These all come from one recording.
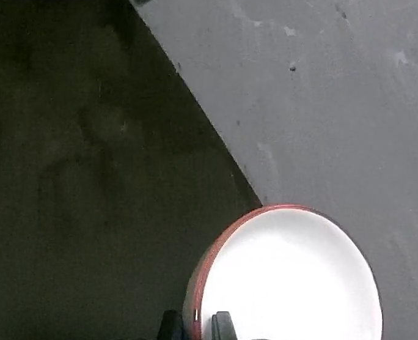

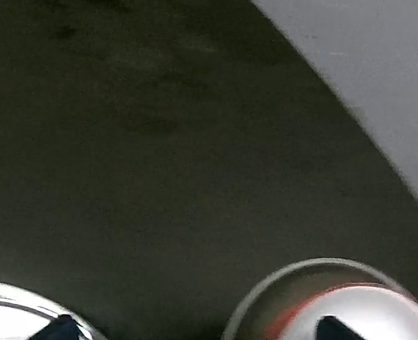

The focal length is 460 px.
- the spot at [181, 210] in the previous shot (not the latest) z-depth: 12.5 inches
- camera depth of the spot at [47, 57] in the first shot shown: 13.0 inches
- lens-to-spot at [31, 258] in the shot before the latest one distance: 9.4 inches
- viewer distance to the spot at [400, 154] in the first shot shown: 11.0 inches
